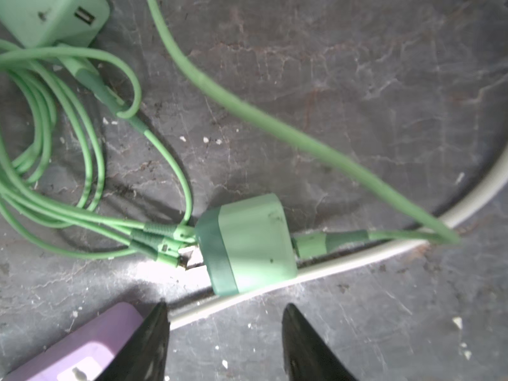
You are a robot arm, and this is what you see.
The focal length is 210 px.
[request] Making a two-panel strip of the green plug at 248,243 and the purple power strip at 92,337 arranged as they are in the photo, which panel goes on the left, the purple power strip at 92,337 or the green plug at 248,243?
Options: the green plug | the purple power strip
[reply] the purple power strip
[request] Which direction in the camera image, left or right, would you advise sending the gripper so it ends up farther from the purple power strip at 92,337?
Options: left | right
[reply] right
